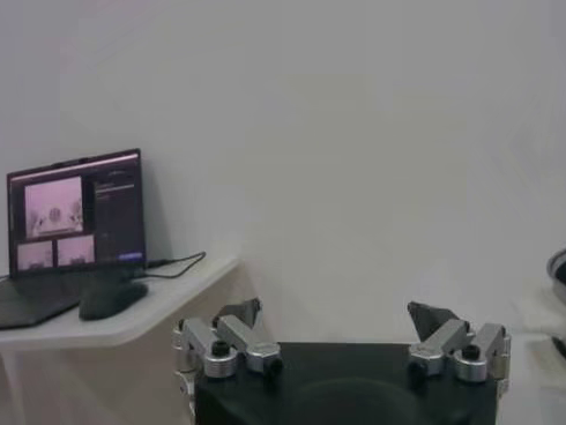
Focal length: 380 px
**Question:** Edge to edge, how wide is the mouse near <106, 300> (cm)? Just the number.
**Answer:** 4.3

